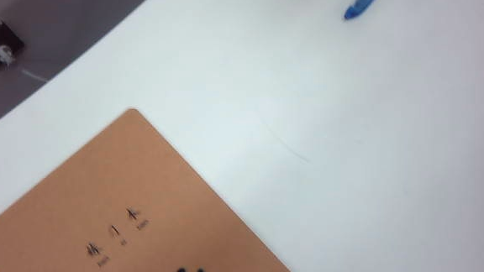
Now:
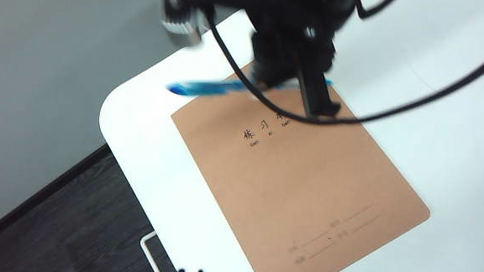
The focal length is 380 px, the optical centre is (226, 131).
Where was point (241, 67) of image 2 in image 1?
[72, 155]
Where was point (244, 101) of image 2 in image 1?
[81, 202]
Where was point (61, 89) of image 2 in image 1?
out of view
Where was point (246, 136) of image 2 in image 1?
[91, 253]
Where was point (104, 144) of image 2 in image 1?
out of view
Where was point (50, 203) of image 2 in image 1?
out of view
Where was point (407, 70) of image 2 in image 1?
[272, 137]
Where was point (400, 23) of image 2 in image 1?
[255, 83]
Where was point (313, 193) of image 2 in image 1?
out of view
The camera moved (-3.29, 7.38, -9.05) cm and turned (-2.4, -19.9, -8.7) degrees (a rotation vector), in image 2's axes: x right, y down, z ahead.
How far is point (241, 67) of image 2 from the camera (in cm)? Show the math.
In image 1: (72, 155)
Lens distortion: small
Corrected for the turn = (72, 155) rotated by (2.4, 19.9, 8.7) degrees = (211, 126)
Shift in y = 126 - 67 = 59 px
Pixels from centre = 126 - 131 = -5 px
Depth = (focal length * move down - pixels from centre * move ahead) / shift = (380 * 7.38 - (-5) * (-9.05)) / 59 = (2804.4 - 45.25) / 59 = 2759.15 / 59 = 46.8 cm
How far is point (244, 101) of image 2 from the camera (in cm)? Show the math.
In image 1: (81, 202)
Lens distortion: small
Corrected for the turn = (81, 202) rotated by (2.4, 19.9, 8.7) degrees = (212, 170)
Shift in y = 170 - 101 = 69 px
Pixels from centre = 170 - 131 = 39 px
Depth = (focal length * move down - pixels from centre * move ahead) / shift = (380 * 7.38 - 39 * (-9.05)) / 69 = (2804.4 - (-352.95)) / 69 = 3157.35 / 69 = 45.8 cm
